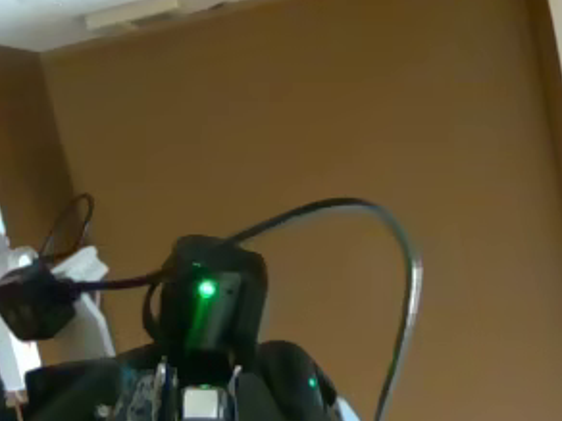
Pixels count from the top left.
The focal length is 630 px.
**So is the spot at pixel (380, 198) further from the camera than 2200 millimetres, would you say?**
No

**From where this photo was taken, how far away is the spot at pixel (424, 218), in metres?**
Its depth is about 1.019 metres.

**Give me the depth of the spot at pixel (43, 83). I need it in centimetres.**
It's about 97.0 centimetres away.

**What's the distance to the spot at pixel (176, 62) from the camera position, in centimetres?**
98.2 centimetres.

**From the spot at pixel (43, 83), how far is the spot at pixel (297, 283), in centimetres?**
About 52.7 centimetres, straight-line.

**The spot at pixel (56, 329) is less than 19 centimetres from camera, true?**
No

